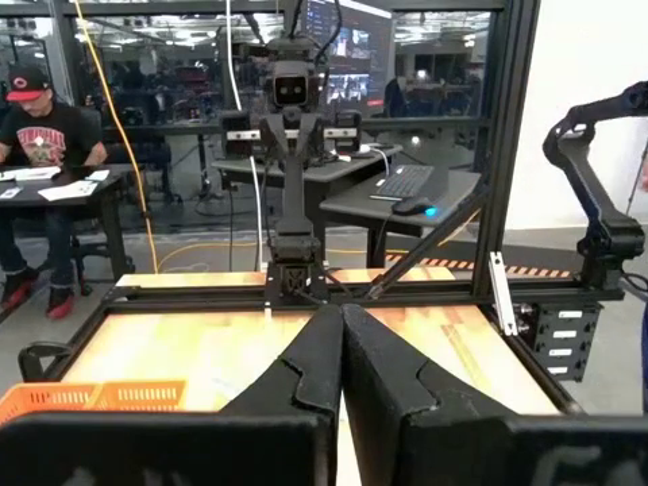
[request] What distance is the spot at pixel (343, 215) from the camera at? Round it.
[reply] From the lens, the spot at pixel (343, 215) is about 118 cm away.
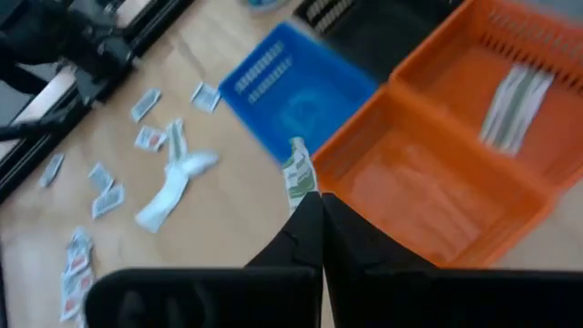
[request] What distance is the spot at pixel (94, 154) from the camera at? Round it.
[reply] From the lens, the spot at pixel (94, 154) is about 49 cm away.
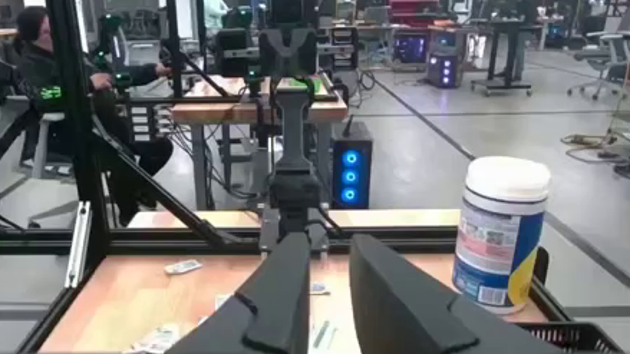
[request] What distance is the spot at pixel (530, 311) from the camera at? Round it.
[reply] From the lens, the spot at pixel (530, 311) is about 67 cm away.
